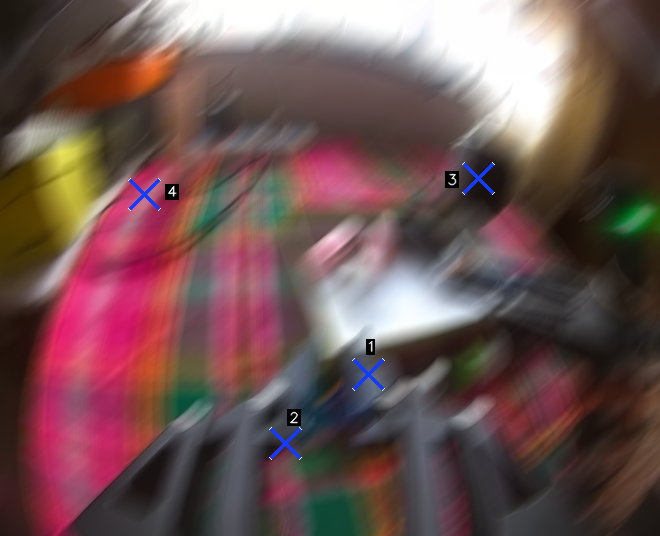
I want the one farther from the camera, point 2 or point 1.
Point 1
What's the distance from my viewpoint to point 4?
26.5 cm
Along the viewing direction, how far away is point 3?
30.4 cm
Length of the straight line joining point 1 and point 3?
34.8 cm
